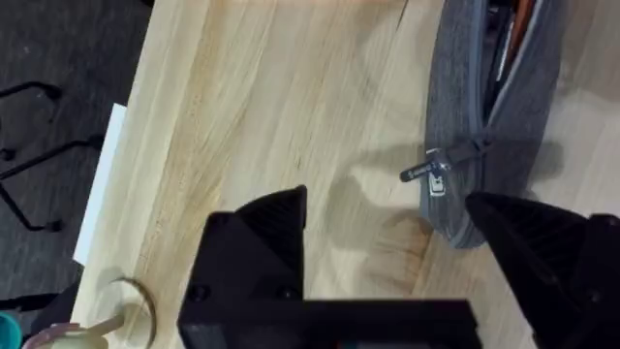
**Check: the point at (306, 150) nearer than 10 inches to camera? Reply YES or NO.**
NO.

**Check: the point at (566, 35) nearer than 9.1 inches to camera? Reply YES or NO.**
NO.

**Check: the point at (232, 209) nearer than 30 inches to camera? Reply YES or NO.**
YES.

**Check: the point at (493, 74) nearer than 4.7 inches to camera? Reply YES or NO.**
NO.

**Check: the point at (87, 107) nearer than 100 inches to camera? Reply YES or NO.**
YES.

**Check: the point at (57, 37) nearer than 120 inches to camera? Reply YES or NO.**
YES.

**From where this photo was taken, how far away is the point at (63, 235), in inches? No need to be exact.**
71

